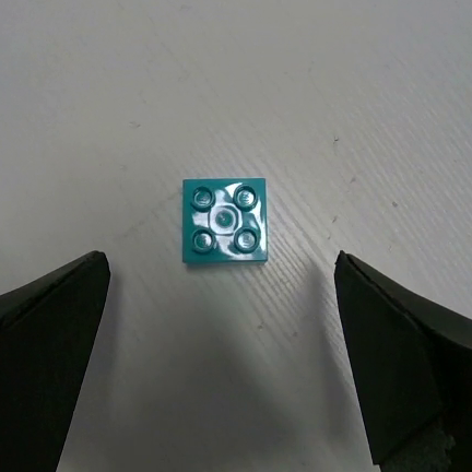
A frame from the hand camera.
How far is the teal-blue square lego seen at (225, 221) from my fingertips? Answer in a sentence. From the fingertips, the distance to the teal-blue square lego seen at (225, 221) comes to 1.7 cm.
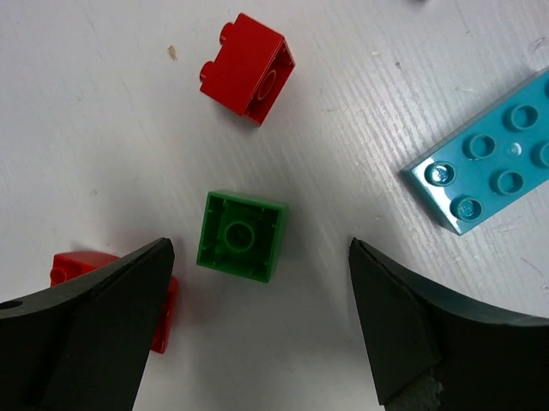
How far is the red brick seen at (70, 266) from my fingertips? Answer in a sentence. From the fingertips, the distance to the red brick seen at (70, 266) comes to 9.1 cm.
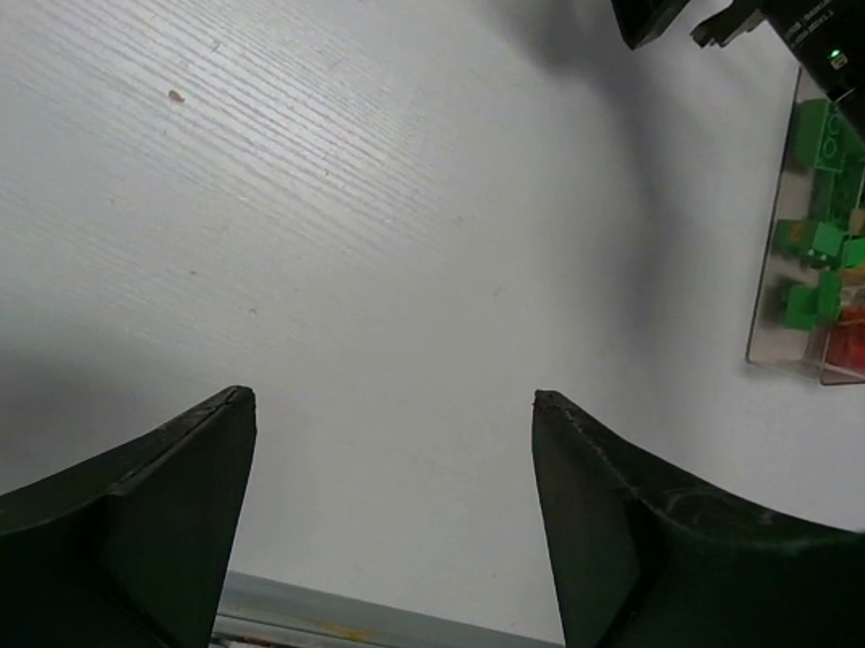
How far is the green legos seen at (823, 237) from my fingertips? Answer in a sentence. From the fingertips, the distance to the green legos seen at (823, 237) comes to 43.0 cm.
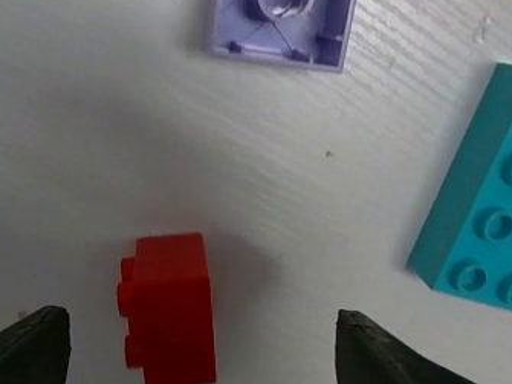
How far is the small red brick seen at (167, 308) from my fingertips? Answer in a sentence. From the fingertips, the distance to the small red brick seen at (167, 308) comes to 0.9 cm.
